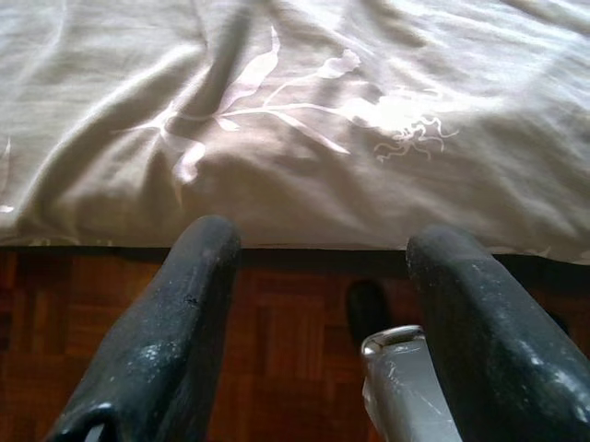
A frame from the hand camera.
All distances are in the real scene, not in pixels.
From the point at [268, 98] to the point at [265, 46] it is 41 millimetres.
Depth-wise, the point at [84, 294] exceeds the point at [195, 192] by 553 millimetres.
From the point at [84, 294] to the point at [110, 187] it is 673 millimetres.
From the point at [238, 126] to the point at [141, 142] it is 75 millimetres.
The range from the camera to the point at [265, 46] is 274 millimetres.
